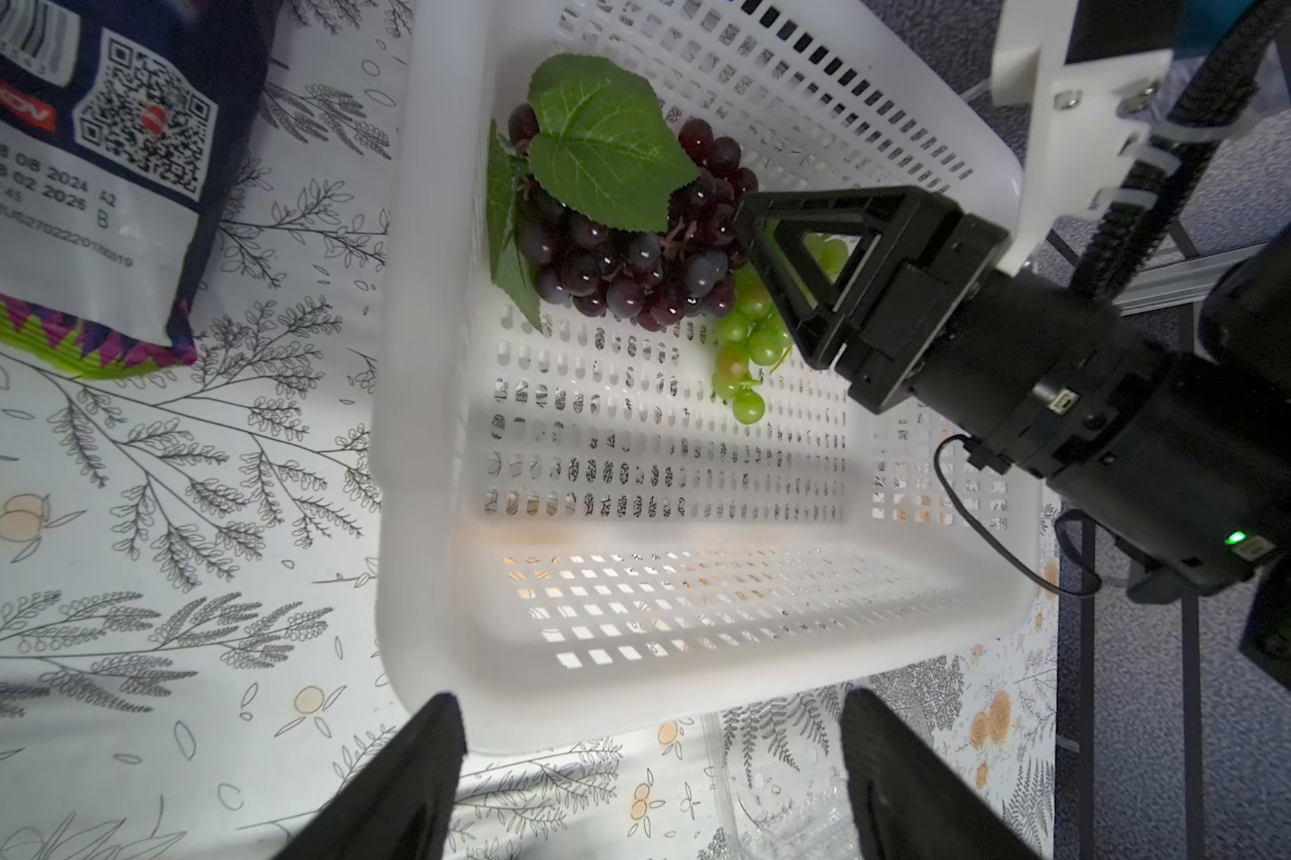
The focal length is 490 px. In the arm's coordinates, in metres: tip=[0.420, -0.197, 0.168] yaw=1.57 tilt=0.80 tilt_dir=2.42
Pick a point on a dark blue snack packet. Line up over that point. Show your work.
Dark blue snack packet: at (91, 151)
Spot straight below the gripper: (517, 626)
Offset right in the picture ≈ -0.112 m
Offset up in the picture ≈ 0.128 m
Picture right, in the arm's axes = (cos(yaw), sin(yaw)) = (cos(1.57), sin(1.57)) = (0.001, 1.000)
Picture up, in the arm's axes = (-sin(yaw), cos(yaw)) = (-1.000, 0.001)
Move = offset right × picture right + offset up × picture up = -0.112 × (0.001, 1.000) + 0.128 × (-1.000, 0.001) = (-0.128, -0.112) m
Goal = tip + move = (0.420, -0.197) + (-0.128, -0.112) = (0.292, -0.309) m
Length of the move = √((-0.128)² + (-0.112)²) = 0.170 m
Lined up already (within 0.02 m)? 0.170 ≥ 0.02, so no
